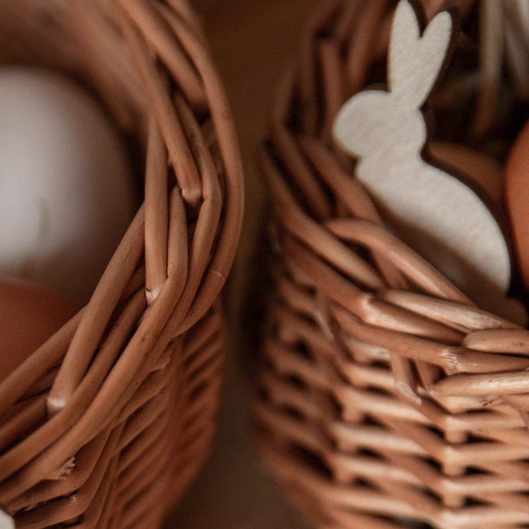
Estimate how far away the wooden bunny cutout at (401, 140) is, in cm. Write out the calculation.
Endpoints: (406, 0), (483, 308)
Actual span ≈ 4.4 cm
Apparent span = √((483 - 406)² + (308 - 0)²) = 317 px
Focal length ≈ 3480 px
Depth = focal length · actual span / apparent span = 3480 · 4.4 / 317 = 48.3 cm
